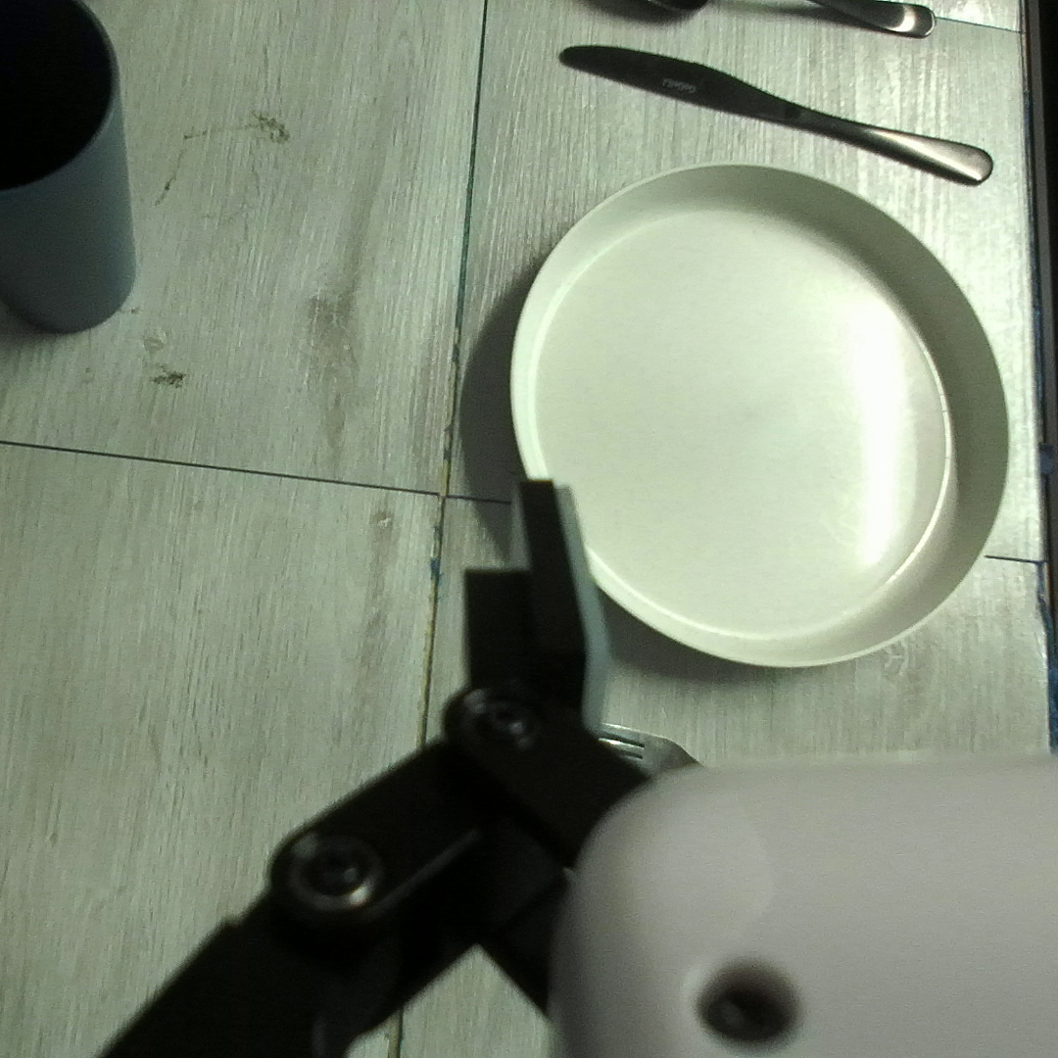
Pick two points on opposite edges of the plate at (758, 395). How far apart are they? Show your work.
Actual size ≈ 25.1 cm
Opposite edges: (623, 191), (905, 633)
Size in the image = √((905 - 623)² + (633 - 191)²) = 524 px
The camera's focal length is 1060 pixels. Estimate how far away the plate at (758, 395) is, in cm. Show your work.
Distance from the camera = focal length × actual size / size in the image = 1060 × 25.1 / 524 = 50.8 cm
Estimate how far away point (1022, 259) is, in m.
0.569
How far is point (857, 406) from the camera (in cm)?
53.4
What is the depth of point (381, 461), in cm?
49.7
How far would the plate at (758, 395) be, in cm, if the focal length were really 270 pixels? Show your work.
Distance from the camera = focal length × actual size / size in the image = 270 × 25.1 / 524 = 12.9 cm
